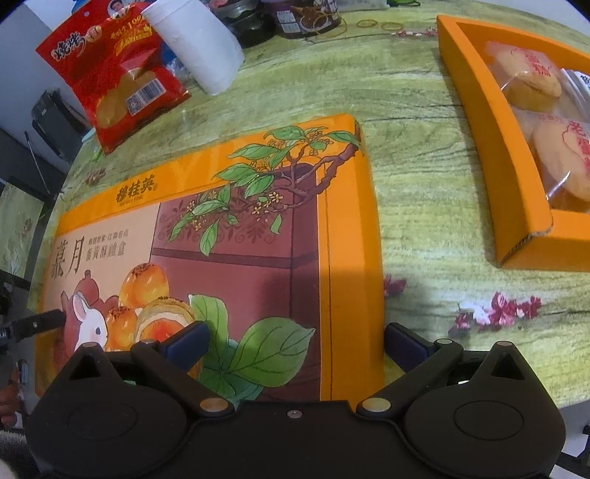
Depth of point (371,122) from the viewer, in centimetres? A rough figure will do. Around 21cm.
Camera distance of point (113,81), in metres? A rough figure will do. Around 0.28m.
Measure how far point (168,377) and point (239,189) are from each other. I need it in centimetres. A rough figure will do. Around 12cm.
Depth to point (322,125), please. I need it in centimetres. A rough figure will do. Around 15cm.
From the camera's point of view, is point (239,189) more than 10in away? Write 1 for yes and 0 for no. 0
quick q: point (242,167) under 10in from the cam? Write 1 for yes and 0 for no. 1
